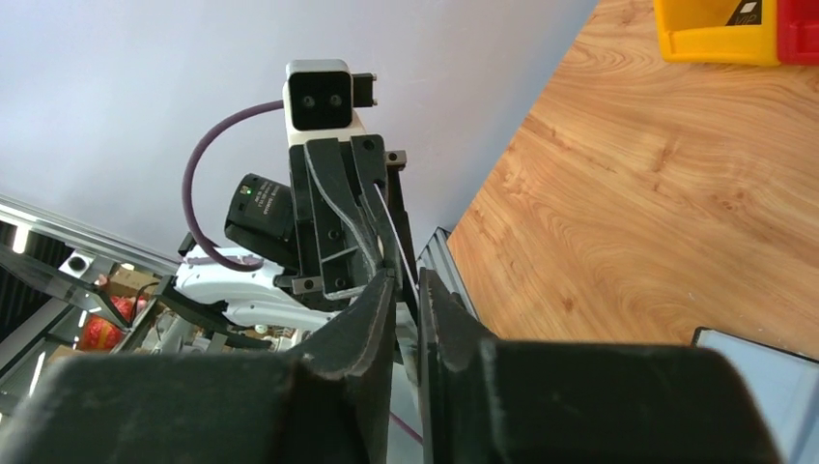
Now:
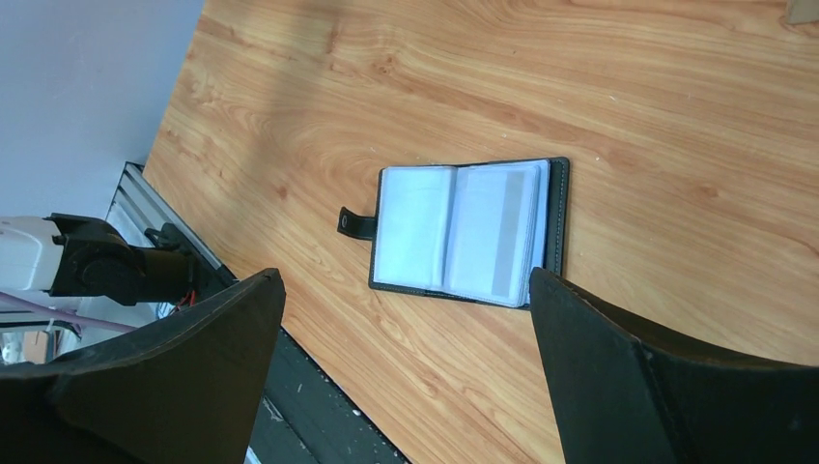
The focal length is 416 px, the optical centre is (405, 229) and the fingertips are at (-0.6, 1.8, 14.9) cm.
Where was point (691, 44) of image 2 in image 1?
out of view
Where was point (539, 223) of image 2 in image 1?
out of view
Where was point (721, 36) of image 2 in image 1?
out of view
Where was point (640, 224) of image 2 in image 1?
out of view
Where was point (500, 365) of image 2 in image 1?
out of view
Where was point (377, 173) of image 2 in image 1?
[692, 328]
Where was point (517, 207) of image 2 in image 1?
out of view
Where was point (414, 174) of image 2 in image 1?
[755, 355]
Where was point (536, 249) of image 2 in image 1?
out of view
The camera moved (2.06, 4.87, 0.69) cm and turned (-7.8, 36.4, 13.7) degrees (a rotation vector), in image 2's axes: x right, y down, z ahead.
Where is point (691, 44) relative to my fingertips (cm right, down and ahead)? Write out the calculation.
Same point in image 1: out of view, so can't triangulate
Estimated depth ≈ 24.4 cm
Right of the camera ≈ 17.1 cm
Down from the camera ≈ -11.0 cm
Offset = (right, down, depth) − fingertips = (17.1, -11.0, 24.4) − (-0.6, 1.8, 14.9) = (17.7, -12.8, 9.5) cm
Between the fingers? no
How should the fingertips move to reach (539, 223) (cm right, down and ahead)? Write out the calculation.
Same point in image 1: out of view, so can't triangulate
Estimated depth ≈ 27.2 cm
Right of the camera = (x − centre x) × depth / focal length = (539 − 405) × 27.2 / 416 = 8.8 cm
Down from the camera = (y − centre y) × depth / focal length = (223 − 229) × 27.2 / 416 = -0.4 cm
Offset = (right, down, depth) − fingertips = (8.8, -0.4, 27.2) − (-0.6, 1.8, 14.9) = (9.4, -2.2, 12.3) cm
Between the fingers? no
